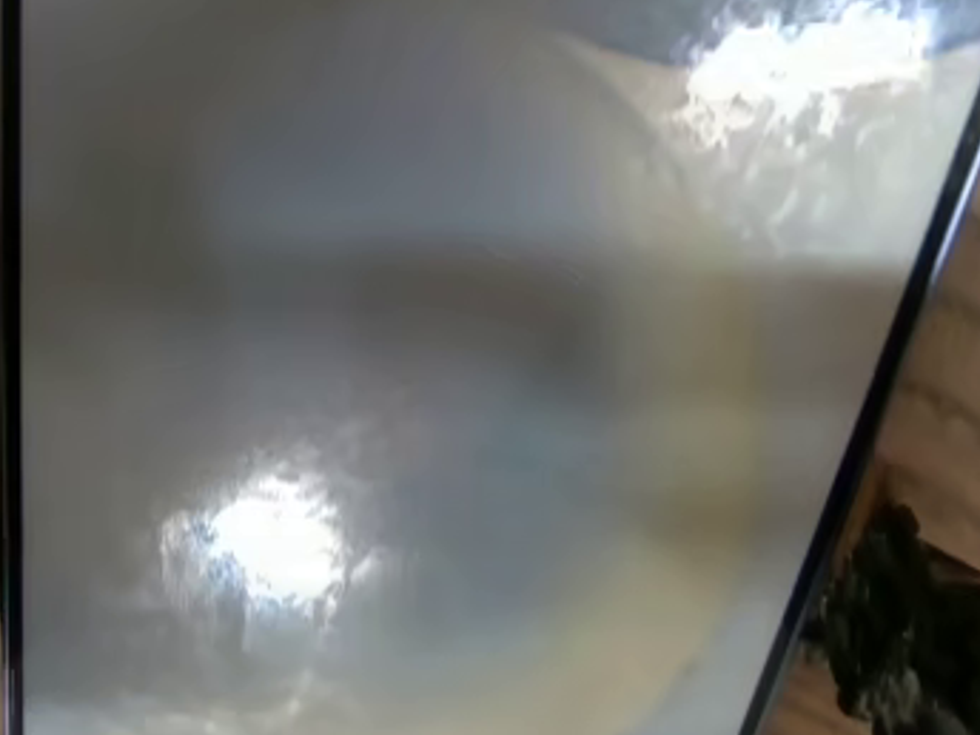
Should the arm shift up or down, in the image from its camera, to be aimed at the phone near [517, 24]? up
